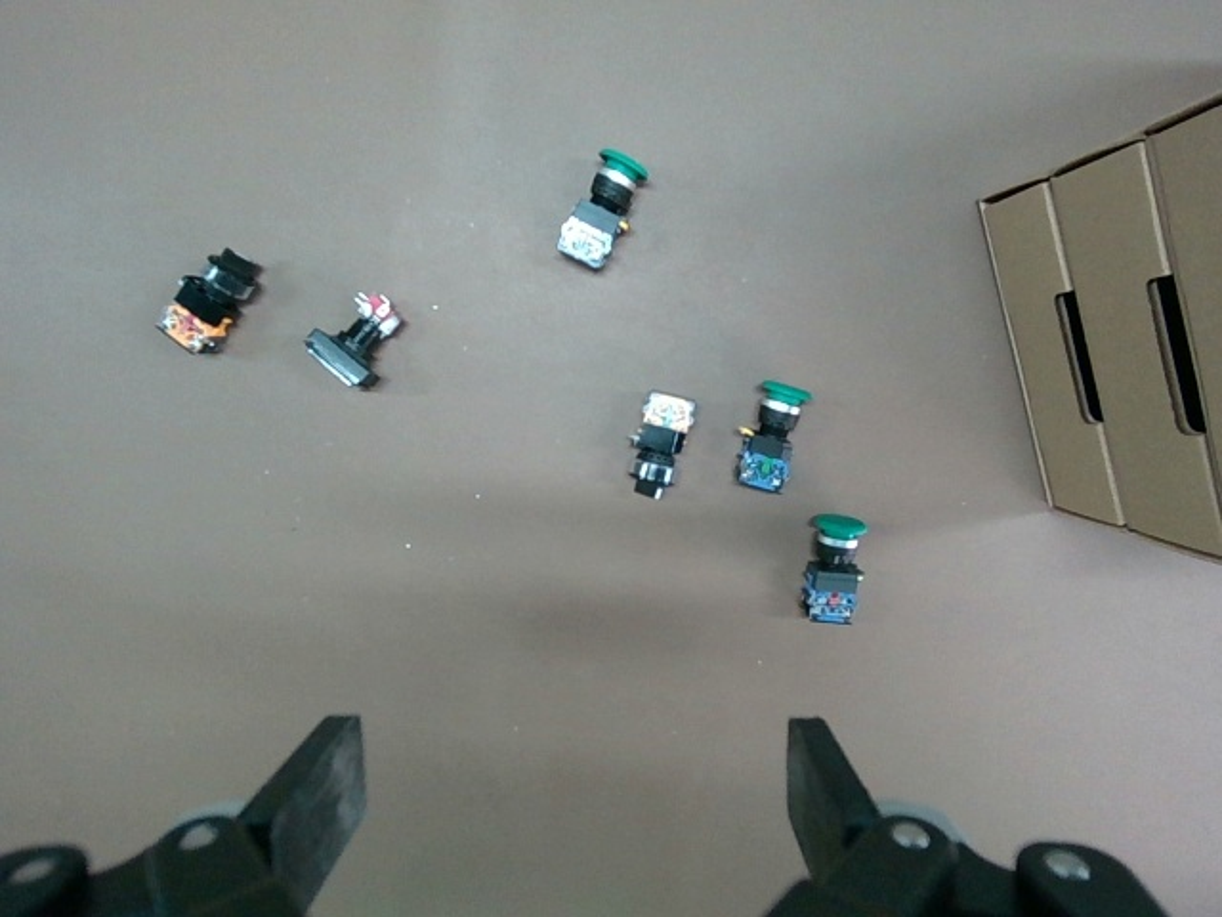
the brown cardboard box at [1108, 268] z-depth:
42.9 cm
